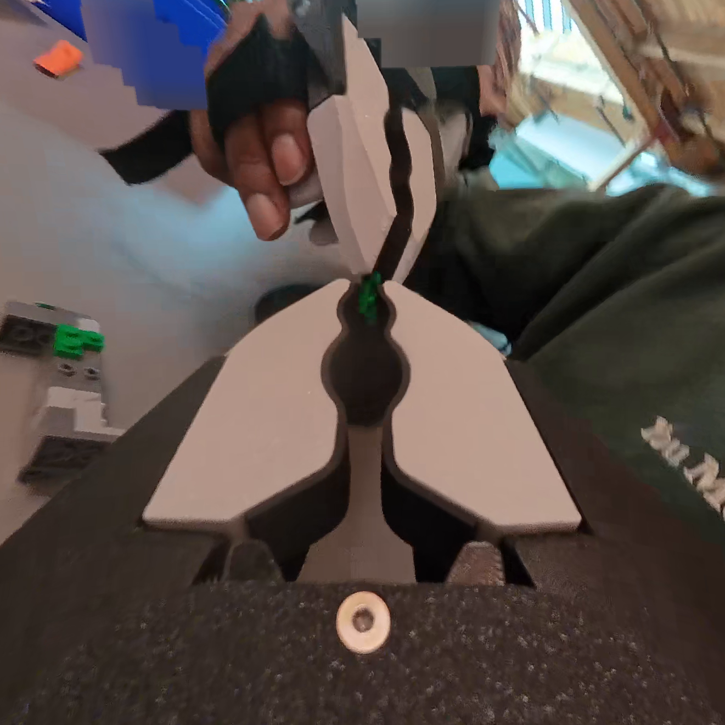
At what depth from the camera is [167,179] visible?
360mm

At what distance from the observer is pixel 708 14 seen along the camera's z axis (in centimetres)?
351.7

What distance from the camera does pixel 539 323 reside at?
0.375 metres

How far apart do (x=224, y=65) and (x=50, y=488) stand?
0.158 metres

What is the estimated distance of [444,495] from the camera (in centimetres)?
6.9

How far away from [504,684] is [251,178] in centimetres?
15.4

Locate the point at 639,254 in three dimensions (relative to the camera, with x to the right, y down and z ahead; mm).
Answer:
(221, -89, 340)

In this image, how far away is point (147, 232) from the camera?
293 mm

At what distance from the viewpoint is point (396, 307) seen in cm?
11.0

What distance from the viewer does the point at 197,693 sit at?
4.8 centimetres

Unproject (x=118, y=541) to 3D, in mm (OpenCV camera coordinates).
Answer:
(-33, 23, 63)

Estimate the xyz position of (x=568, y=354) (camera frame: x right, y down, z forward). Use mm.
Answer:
(154, -9, 327)

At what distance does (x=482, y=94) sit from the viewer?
405 mm

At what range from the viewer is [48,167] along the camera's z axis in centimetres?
26.7
